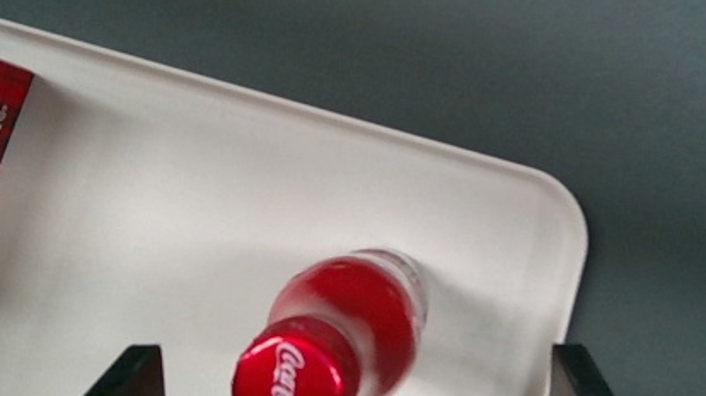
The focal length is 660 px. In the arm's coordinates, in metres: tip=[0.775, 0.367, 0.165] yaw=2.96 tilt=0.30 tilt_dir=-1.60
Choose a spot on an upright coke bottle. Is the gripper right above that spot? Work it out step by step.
Upright coke bottle: pixel (333, 349)
Where the gripper would land: (363, 337)
Error right in the picture ≈ -0.006 m
Error up in the picture ≈ 0.000 m
Picture right, in the arm's axes = (cos(yaw), sin(yaw)) = (cos(2.96), sin(2.96)) = (-0.984, 0.181)
Picture up, in the arm's axes = (-sin(yaw), cos(yaw)) = (-0.181, -0.984)
Move = error right · picture right + error up · picture up = -0.006 · (-0.984, 0.181) + 0.000 · (-0.181, -0.984) = (0.006, -0.001) m
Target = tip + move = (0.775, 0.367) + (0.006, -0.001) = (0.781, 0.366) m
Length of the move = √(0.006² + (-0.001)²) = 0.006 m
Lined up (within 0.02 m)? 0.006 < 0.02, so yes
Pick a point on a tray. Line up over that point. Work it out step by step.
Tray: pixel (520, 215)
Where the gripper would land: (363, 337)
Error right in the picture ≈ 0.065 m
Error up in the picture ≈ 0.038 m
Picture right, in the arm's axes = (cos(yaw), sin(yaw)) = (cos(2.96), sin(2.96)) = (-0.984, 0.181)
Picture up, in the arm's axes = (-sin(yaw), cos(yaw)) = (-0.181, -0.984)
Move = error right · picture right + error up · picture up = 0.065 · (-0.984, 0.181) + 0.038 · (-0.181, -0.984) = (-0.071, -0.026) m
Target = tip + move = (0.775, 0.367) + (-0.071, -0.026) = (0.704, 0.341) m
Length of the move = √((-0.071)² + (-0.026)²) = 0.076 m
Lined up already (within 0.02 m)? 0.076 ≥ 0.02, so no
